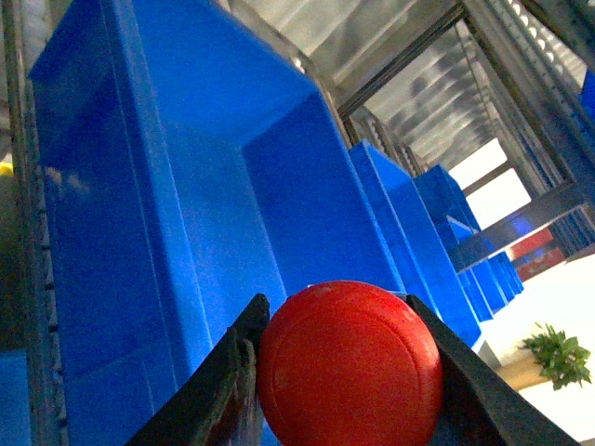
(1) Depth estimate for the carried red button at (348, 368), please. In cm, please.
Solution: It's about 7.0 cm away.
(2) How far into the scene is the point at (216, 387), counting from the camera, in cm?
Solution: Somewhere near 6.6 cm.
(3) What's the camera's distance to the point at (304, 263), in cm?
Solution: About 53.8 cm from the camera.
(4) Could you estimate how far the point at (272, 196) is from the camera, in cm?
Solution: About 57.9 cm.
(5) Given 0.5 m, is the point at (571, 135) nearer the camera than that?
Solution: No
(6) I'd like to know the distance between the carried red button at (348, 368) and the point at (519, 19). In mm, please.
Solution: I get 1031 mm.
